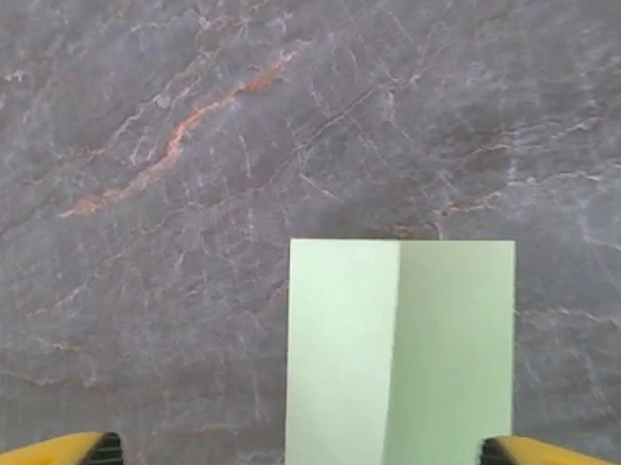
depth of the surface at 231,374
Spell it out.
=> thirty-one centimetres
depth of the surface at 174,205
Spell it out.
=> thirty-four centimetres
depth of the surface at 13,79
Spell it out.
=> forty-three centimetres
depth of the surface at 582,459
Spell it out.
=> eight centimetres
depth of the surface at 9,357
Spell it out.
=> forty centimetres
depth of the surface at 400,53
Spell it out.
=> twenty-eight centimetres
